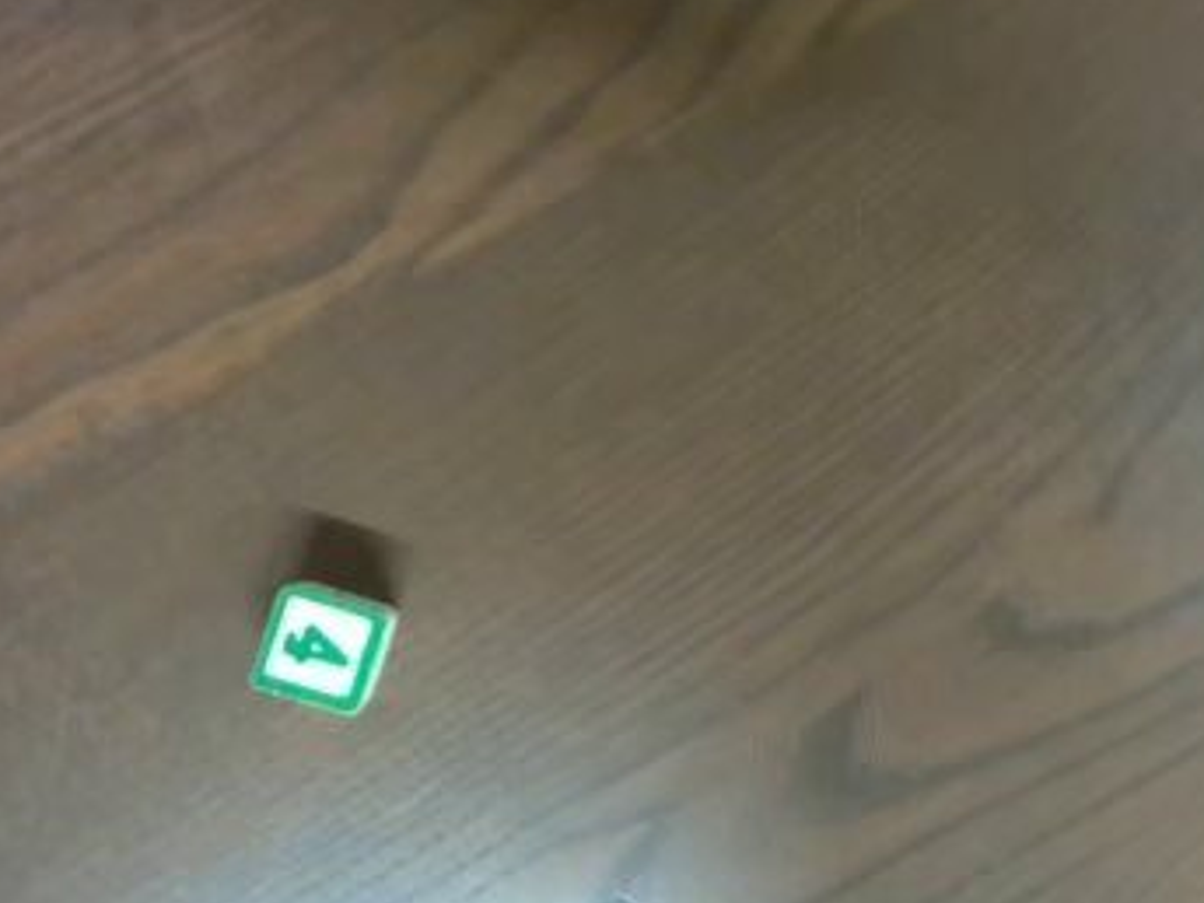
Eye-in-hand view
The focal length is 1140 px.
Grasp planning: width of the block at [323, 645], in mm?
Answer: 30mm
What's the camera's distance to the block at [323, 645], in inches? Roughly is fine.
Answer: 12in
